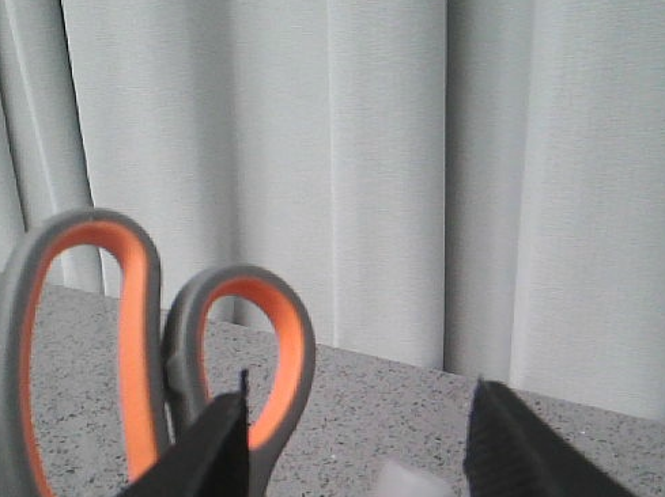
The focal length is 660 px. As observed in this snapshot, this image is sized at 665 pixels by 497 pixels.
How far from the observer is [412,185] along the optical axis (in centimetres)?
37.5

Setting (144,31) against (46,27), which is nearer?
(144,31)

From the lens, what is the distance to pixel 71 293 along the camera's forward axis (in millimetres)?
517

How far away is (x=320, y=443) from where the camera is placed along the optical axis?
0.341 m

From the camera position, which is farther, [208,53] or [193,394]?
[208,53]

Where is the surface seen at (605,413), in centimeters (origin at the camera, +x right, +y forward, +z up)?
(15.0, 36.1, -9.1)

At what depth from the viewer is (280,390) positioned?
16.5 centimetres

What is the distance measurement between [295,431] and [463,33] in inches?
9.26

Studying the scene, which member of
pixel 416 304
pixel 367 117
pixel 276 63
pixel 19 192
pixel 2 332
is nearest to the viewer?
pixel 2 332

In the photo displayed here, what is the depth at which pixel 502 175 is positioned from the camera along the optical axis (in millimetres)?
374

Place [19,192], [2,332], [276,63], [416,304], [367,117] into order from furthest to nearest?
[19,192], [276,63], [416,304], [367,117], [2,332]

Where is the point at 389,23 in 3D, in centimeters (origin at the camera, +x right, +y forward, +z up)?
(3.0, 34.8, 11.7)

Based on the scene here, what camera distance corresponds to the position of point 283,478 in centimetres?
31.5

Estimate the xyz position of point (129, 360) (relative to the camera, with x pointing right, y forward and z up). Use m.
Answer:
(-0.042, 0.139, -0.023)

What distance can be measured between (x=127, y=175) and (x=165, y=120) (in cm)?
5.2

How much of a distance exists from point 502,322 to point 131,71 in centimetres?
28.2

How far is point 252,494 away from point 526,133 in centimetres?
27.7

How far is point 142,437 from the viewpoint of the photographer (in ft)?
0.440

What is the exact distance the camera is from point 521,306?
0.370 metres

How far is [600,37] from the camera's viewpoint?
1.009 ft

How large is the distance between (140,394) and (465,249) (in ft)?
0.957

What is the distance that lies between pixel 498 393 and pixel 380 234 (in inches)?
11.27

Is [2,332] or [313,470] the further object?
[313,470]
